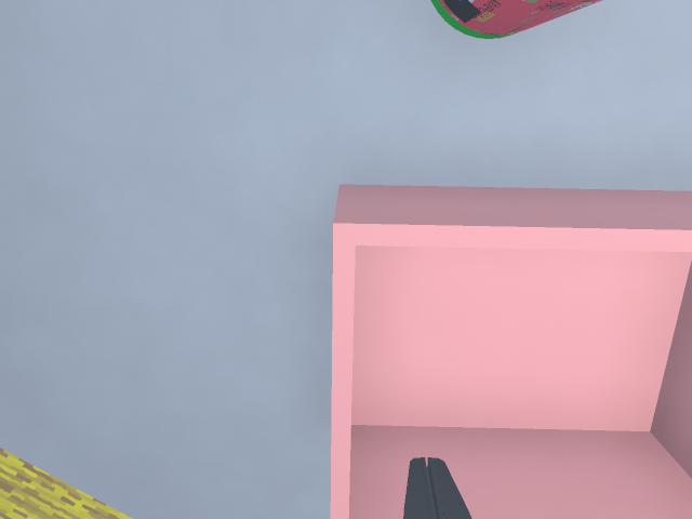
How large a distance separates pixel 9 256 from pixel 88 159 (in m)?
0.07

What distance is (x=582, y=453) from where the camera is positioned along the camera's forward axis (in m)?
0.27

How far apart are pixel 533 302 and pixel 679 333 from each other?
7.9 cm

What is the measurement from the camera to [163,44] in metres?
0.23

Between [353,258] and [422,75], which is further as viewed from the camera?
[422,75]

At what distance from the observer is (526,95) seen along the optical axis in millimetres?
236

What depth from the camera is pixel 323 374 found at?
28.4 cm

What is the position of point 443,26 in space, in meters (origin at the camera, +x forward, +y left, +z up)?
(0.227, -0.044, 0.106)

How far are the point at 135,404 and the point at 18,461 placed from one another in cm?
119.6

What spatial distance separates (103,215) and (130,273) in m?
0.03

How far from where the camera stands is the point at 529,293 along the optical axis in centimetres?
26.4

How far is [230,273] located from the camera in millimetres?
265

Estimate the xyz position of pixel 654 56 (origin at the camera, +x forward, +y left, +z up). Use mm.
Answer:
(230, -142, 93)

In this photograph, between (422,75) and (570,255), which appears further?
(570,255)

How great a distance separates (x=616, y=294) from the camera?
0.864 ft

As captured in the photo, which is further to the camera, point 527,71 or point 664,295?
point 664,295

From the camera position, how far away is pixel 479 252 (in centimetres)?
25.7

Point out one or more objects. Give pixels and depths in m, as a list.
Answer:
- bin [514,349]: 0.274 m
